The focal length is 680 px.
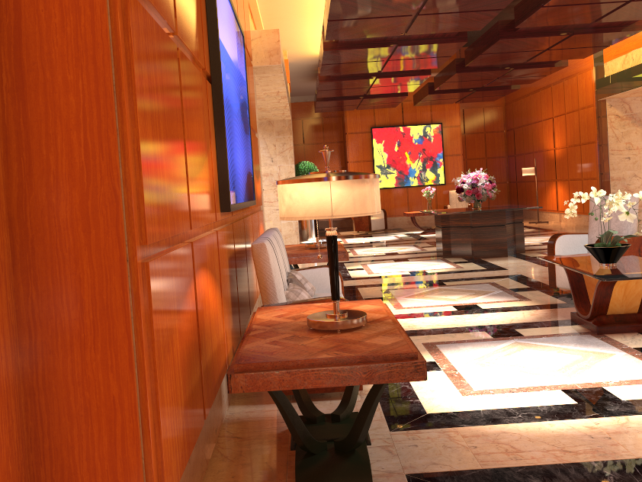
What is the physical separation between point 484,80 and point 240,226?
34.8ft

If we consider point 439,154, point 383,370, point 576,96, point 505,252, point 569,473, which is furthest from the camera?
point 439,154

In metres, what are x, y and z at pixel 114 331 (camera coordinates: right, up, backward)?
(-0.59, -0.26, -1.93)

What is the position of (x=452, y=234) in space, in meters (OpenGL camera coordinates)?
(2.09, 0.11, -10.80)

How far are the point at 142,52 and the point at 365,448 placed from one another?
6.14 feet

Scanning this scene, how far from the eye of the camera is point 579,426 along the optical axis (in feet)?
10.9

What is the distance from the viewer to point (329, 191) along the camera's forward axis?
9.04 ft

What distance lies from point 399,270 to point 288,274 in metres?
5.03

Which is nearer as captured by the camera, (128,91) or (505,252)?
(128,91)

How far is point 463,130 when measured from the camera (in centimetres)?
2108

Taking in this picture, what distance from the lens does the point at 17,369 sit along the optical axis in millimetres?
1913

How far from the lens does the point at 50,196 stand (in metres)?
1.90

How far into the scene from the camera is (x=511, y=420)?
11.3 feet

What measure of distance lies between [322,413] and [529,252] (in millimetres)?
8380

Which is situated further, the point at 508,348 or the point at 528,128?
the point at 528,128

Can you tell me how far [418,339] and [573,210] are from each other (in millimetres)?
1526

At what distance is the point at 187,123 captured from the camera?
2.83 metres

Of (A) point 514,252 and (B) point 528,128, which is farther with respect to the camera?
(B) point 528,128

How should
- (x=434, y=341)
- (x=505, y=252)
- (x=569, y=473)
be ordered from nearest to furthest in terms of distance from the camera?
(x=569, y=473), (x=434, y=341), (x=505, y=252)

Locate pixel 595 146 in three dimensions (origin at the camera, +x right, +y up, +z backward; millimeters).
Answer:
(5997, 2080, -14841)

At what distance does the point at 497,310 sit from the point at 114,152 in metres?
5.00

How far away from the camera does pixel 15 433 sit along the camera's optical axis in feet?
6.17

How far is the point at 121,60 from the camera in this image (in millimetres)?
1906
